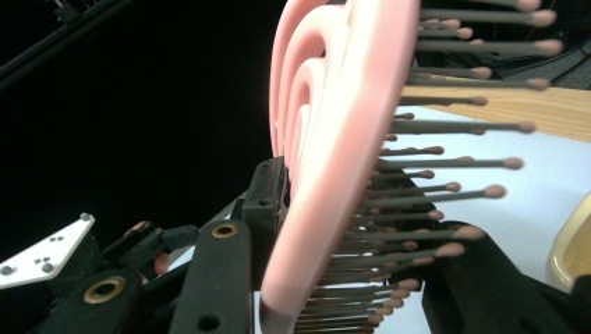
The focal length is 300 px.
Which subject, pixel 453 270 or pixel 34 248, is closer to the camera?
pixel 453 270

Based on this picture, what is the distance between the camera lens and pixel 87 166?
86.1cm

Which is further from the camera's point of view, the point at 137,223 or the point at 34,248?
the point at 137,223

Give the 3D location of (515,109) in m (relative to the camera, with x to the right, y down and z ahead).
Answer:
(0.271, -0.071, 0.371)

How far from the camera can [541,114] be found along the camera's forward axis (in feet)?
1.14

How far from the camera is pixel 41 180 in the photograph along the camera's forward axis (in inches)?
32.19

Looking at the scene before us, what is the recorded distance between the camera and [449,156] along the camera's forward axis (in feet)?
1.15

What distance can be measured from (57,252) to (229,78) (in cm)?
81.8

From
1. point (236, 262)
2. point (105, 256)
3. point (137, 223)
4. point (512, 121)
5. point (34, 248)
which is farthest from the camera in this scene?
point (137, 223)

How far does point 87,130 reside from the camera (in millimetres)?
835

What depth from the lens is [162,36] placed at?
0.85 meters

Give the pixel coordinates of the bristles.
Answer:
(446, 187)

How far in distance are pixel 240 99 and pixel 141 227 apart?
29.68 inches

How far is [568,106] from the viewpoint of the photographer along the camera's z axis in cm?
34.0

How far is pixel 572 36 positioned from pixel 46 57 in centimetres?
179.0

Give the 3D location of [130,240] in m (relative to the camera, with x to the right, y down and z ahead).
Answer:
(-0.169, 0.075, 0.309)

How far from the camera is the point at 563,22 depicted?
3.904 feet

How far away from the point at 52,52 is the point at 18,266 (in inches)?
29.00
